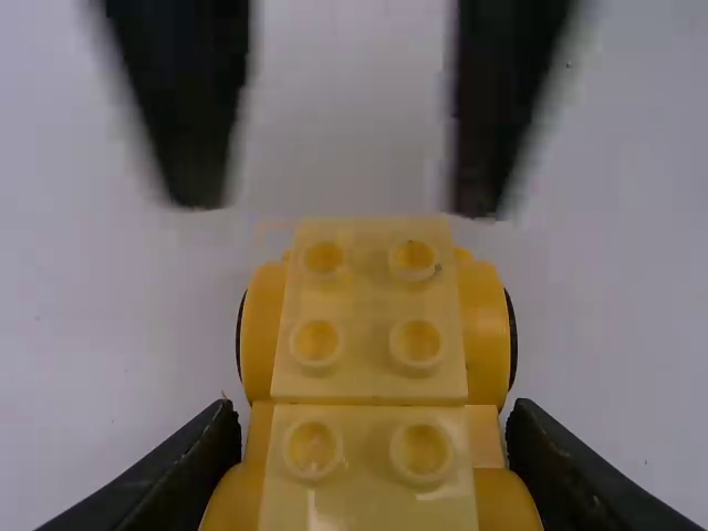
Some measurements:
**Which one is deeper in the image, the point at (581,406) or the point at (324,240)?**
The point at (581,406)

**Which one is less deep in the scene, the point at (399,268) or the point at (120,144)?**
The point at (399,268)

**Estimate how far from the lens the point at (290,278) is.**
Approx. 8.5 cm

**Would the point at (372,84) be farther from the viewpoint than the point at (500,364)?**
Yes

